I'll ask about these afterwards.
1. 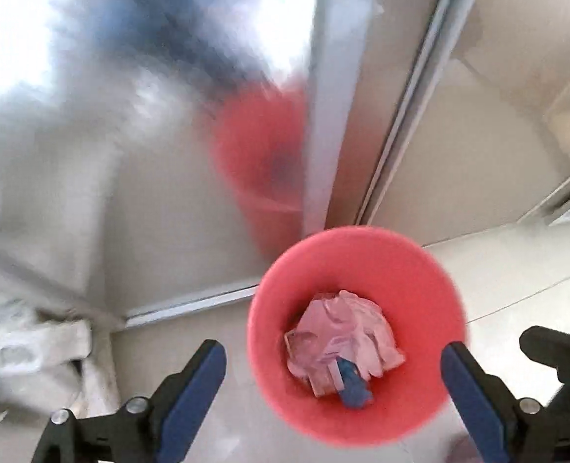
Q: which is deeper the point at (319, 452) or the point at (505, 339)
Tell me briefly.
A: The point at (505, 339) is more distant.
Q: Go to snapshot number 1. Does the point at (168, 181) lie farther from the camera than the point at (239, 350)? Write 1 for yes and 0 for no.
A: 0
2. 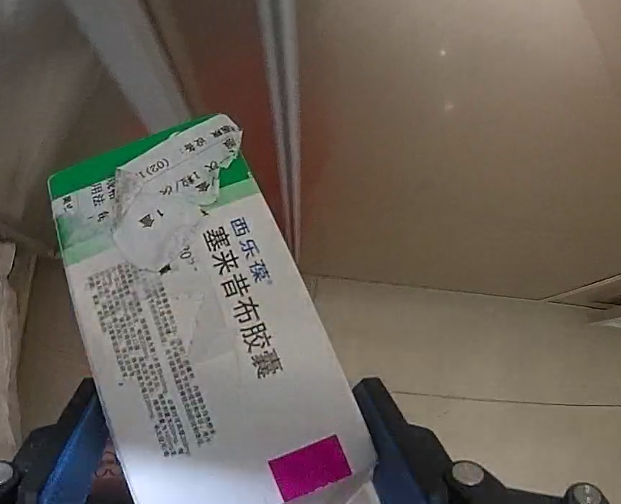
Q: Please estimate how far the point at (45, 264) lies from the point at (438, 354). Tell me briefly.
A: Just about 618 millimetres.
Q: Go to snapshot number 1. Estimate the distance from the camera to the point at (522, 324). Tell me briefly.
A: Somewhere near 412 millimetres.
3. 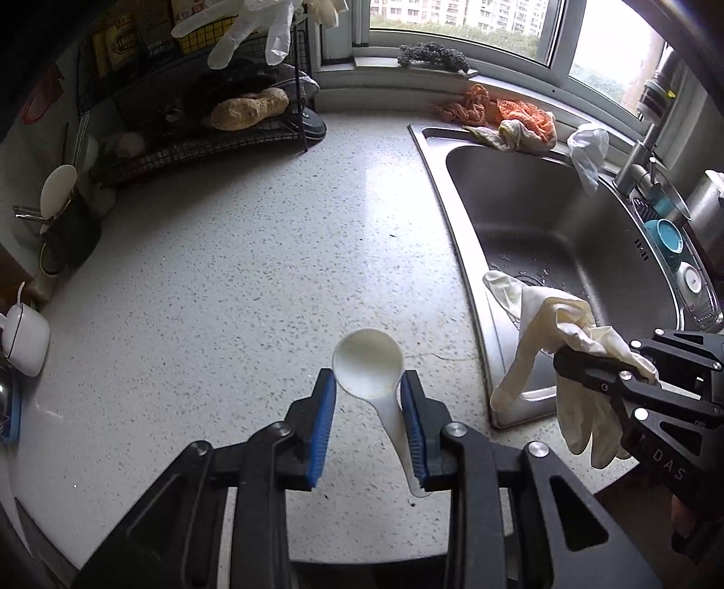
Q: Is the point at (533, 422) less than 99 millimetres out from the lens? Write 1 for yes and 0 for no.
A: 0
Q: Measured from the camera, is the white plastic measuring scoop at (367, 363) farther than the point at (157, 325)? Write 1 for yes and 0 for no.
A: 0
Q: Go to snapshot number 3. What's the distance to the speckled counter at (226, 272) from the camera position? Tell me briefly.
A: About 214 millimetres from the camera.
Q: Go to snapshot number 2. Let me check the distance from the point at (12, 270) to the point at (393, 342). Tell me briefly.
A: They're about 556 millimetres apart.
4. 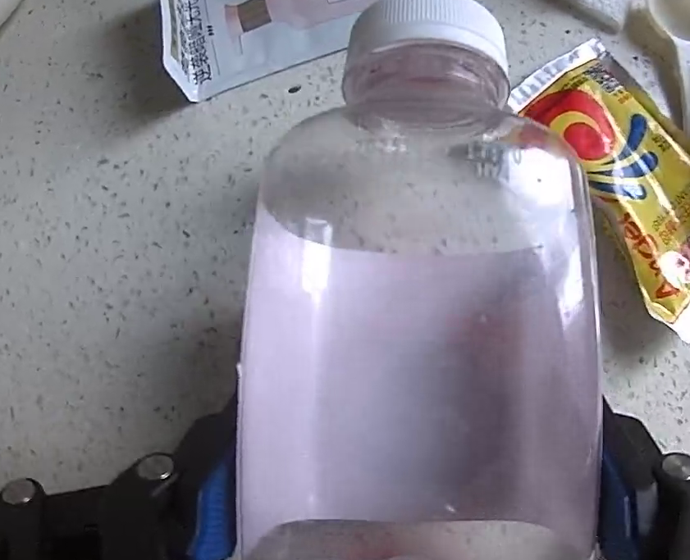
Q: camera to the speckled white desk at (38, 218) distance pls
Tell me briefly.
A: Depth: 165 millimetres.
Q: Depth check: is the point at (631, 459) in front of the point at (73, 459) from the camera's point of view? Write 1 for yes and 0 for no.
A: 1
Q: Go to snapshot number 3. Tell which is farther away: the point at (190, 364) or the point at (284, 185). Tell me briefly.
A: The point at (284, 185) is more distant.
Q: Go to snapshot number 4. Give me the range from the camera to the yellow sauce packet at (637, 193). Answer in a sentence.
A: The camera is 135 millimetres from the yellow sauce packet at (637, 193).
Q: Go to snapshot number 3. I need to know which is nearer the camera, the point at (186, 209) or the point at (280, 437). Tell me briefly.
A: The point at (280, 437) is the nearer one.
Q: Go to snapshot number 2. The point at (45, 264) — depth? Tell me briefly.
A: Depth: 594 millimetres.
